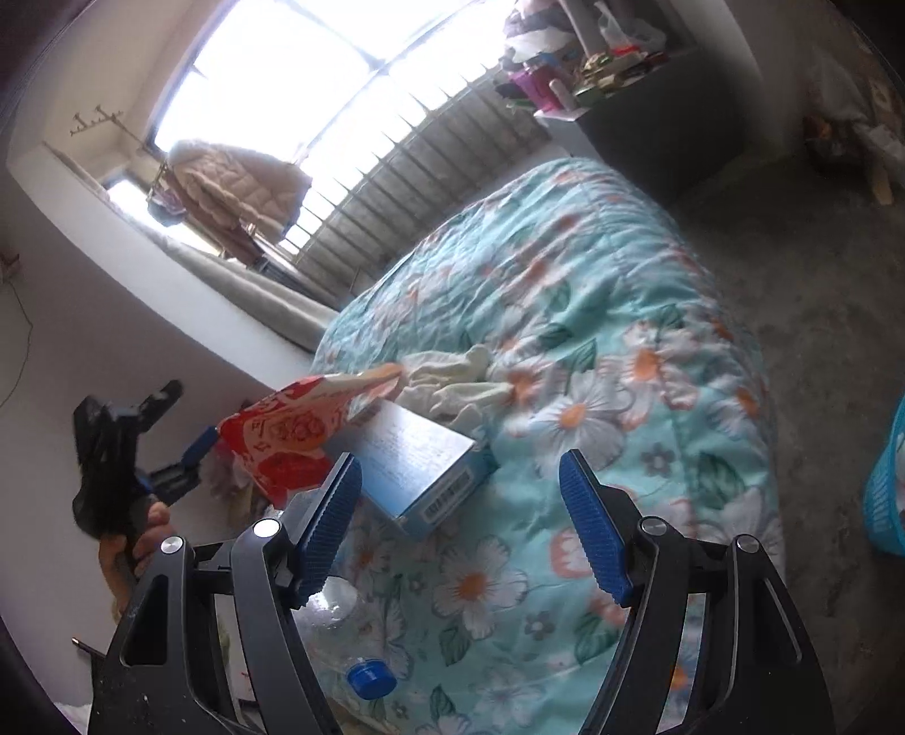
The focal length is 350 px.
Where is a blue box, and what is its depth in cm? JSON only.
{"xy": [422, 470], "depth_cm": 20.1}
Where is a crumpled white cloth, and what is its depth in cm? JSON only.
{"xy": [453, 379], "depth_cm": 26.8}
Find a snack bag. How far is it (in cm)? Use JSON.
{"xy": [289, 447], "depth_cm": 25.4}
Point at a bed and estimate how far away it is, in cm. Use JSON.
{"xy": [611, 317], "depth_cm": 20.2}
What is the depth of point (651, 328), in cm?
17.6
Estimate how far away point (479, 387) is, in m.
0.241
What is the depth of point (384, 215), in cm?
214.7
